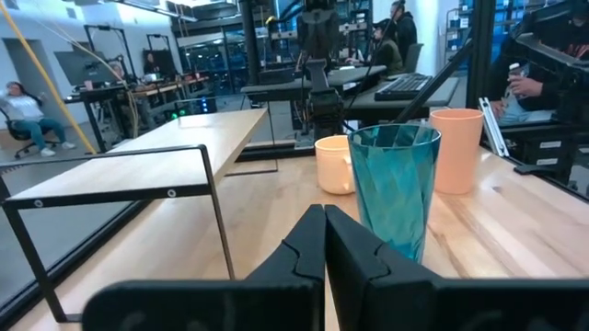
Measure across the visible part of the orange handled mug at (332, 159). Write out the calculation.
Physical span ≈ 11.1 cm
Edges: (329, 137), (338, 194)
Apparent span = sqrt((338 - 329)^2 + (194 - 137)^2) = 58 px
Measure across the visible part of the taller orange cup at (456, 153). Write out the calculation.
Physical span ≈ 14.2 cm
Edges: (456, 109), (456, 194)
Apparent span = 194 - 109 = 85 px
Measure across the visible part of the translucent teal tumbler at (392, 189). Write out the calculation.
Physical span ≈ 7.3 cm
Edges: (355, 184), (431, 195)
Apparent span = sqrt((431 - 355)^2 + (195 - 184)^2) = 77 px
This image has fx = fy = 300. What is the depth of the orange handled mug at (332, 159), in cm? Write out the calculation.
Depth = focal length * physical span / apparent span = 300 * 11.1 / 58 = 57.4 cm
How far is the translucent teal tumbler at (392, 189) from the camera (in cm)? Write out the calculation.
Depth = focal length * physical span / apparent span = 300 * 7.3 / 77 = 28.4 cm
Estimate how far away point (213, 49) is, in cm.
412.7
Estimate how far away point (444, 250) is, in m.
0.361
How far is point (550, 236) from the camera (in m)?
0.363
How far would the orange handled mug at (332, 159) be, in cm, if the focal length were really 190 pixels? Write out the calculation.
Depth = focal length * physical span / apparent span = 190 * 11.1 / 58 = 36.4 cm
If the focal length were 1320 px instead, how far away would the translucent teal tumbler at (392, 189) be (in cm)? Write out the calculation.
Depth = focal length * physical span / apparent span = 1320 * 7.3 / 77 = 125.1 cm
